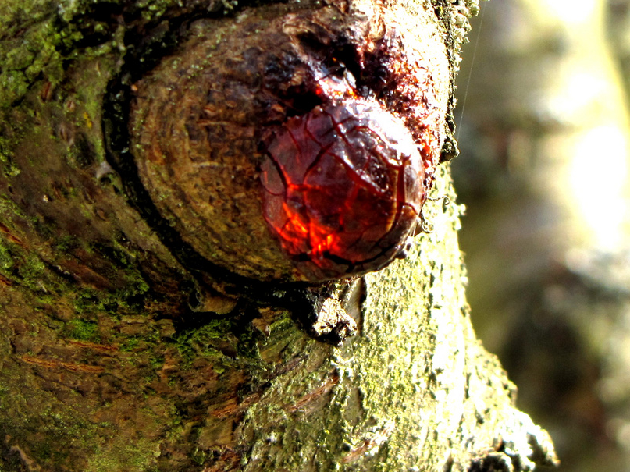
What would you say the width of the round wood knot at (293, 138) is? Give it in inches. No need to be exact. 2 in.
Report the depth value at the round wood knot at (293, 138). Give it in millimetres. 174 mm.
